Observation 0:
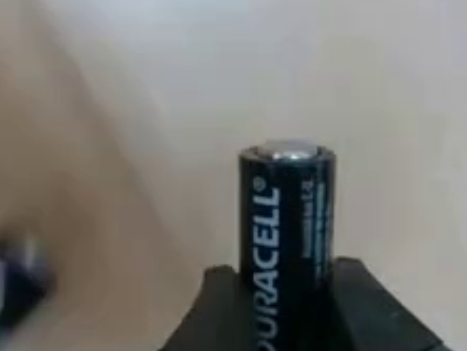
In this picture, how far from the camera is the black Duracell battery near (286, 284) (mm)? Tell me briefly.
The black Duracell battery near (286, 284) sits about 88 mm away.

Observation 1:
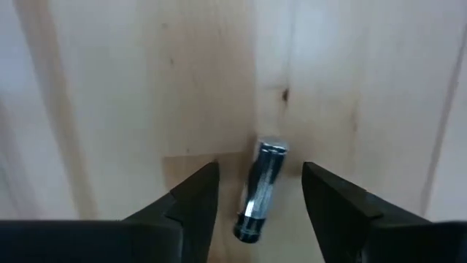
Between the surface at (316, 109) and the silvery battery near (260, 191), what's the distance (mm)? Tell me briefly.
They're about 42 mm apart.

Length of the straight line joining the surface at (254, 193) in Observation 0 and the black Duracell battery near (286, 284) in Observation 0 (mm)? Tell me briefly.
Roughly 12 mm.

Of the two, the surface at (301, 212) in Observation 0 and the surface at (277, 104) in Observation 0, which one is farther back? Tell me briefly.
The surface at (277, 104) in Observation 0 is deeper.

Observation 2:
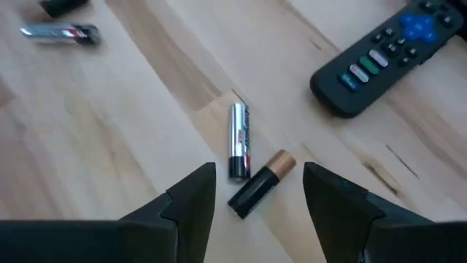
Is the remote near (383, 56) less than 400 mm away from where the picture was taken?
yes

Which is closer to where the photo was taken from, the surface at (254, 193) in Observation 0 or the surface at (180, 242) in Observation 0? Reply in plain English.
The surface at (254, 193) in Observation 0, by the look of it.

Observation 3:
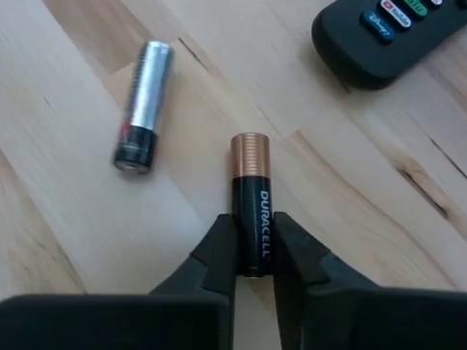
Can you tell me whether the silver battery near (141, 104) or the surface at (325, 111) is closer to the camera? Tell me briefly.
It looks like the silver battery near (141, 104) is nearer.

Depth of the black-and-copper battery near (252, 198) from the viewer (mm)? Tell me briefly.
Close to 102 mm.

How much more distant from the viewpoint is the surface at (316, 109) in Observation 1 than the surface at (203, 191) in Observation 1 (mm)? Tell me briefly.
Roughly 23 mm.

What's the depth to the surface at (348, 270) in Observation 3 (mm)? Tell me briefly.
I'd estimate 69 mm.

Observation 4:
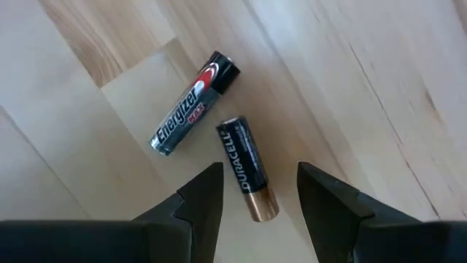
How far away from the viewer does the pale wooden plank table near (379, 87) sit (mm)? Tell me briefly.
The depth is 109 mm.

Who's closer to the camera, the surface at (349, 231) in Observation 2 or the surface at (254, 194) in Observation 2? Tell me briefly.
It's the surface at (349, 231) in Observation 2.

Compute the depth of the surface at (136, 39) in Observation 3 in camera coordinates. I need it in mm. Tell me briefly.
128 mm.

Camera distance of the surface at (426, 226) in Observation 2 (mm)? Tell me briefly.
Roughly 43 mm from the viewpoint.

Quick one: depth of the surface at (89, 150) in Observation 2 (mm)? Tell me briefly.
It's roughly 158 mm from the lens.

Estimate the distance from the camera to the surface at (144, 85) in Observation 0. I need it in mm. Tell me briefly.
About 122 mm.

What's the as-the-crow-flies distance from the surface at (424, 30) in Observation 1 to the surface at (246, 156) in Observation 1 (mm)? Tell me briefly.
~88 mm

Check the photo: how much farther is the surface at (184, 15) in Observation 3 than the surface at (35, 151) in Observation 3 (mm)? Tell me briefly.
27 mm farther.

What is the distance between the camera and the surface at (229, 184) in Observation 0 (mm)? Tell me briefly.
128 mm.

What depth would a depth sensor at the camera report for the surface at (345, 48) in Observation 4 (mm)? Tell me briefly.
I'd say 106 mm.

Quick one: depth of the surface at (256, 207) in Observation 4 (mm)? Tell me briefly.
Looks like 109 mm.

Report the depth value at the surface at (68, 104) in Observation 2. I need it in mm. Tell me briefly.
Somewhere near 168 mm.

